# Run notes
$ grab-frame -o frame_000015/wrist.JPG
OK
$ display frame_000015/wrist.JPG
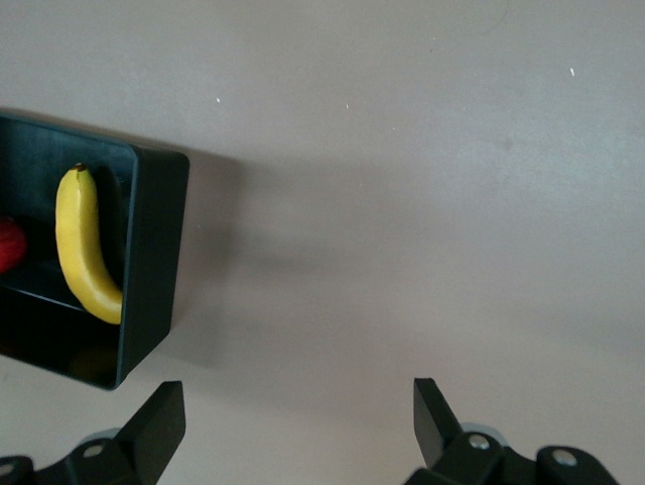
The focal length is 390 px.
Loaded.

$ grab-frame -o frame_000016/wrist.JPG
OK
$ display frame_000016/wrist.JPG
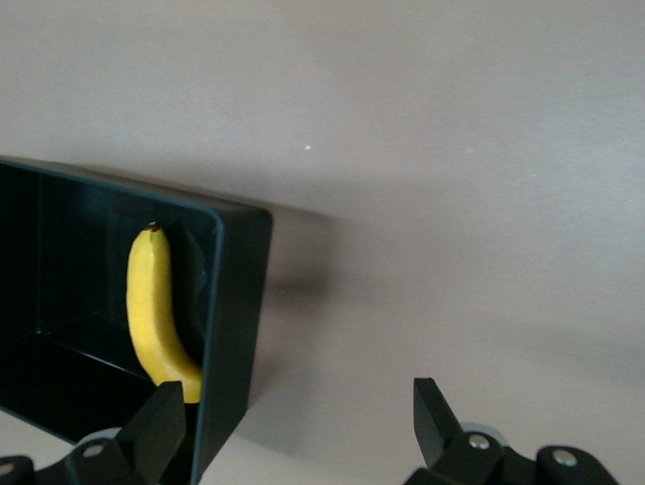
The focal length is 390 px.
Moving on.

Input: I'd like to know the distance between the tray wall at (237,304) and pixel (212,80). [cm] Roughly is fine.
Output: approx. 21 cm
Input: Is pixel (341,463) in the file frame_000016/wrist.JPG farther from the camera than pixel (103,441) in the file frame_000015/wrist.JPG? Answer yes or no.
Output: yes
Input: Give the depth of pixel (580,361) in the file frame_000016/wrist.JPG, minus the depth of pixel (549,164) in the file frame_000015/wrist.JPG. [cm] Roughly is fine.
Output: -5 cm
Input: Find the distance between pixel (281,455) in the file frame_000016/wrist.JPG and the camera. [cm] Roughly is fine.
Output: approx. 40 cm
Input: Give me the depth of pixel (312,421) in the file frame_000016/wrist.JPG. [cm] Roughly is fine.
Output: approx. 38 cm
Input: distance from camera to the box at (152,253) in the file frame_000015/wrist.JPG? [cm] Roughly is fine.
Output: approx. 38 cm
